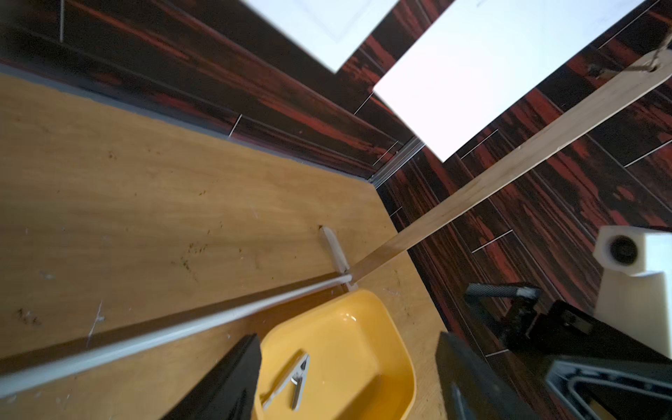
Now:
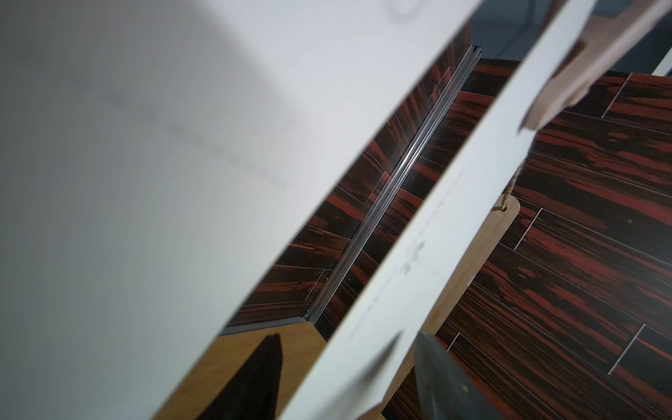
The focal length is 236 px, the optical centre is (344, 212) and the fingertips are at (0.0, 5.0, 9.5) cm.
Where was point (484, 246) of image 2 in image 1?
[599, 112]
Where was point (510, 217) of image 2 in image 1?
[652, 82]
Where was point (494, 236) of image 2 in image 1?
[617, 102]
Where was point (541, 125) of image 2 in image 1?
out of view
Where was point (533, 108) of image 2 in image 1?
out of view
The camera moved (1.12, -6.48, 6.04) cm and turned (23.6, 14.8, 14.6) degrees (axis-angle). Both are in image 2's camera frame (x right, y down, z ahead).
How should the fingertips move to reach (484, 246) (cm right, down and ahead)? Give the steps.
Match in image 1: (599, 112)
Lens distortion: small, but non-square pixels can throw off triangulation
Estimated depth ≈ 24.8 cm
Right of the camera ≈ 14.8 cm
Down from the camera ≈ 3.3 cm
From the fingertips = (right, down, depth) - fingertips = (14.8, 3.3, 24.8) - (0.0, 5.0, 9.5) = (14.8, -1.7, 15.3) cm
Between the fingers? no
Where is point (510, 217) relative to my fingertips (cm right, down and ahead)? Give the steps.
Match in image 1: (652, 82)
Lens distortion: small, but non-square pixels can throw off triangulation
Estimated depth ≈ 24.4 cm
Right of the camera = (x - centre x) × depth / focal length = (510 - 344) × 24.4 / 236 = 17.2 cm
Down from the camera = (y - centre y) × depth / focal length = (217 - 212) × 24.4 / 236 = 0.5 cm
From the fingertips = (right, down, depth) - fingertips = (17.2, 0.5, 24.4) - (0.0, 5.0, 9.5) = (17.2, -4.5, 14.9) cm
Between the fingers? no
